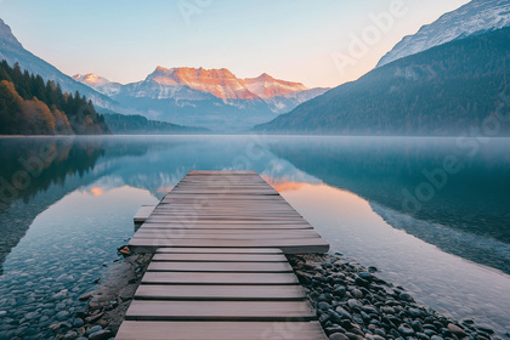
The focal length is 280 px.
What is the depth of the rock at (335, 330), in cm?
520.7
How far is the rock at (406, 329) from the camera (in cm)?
538.3
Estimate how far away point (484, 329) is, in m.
5.707
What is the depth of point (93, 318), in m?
5.559
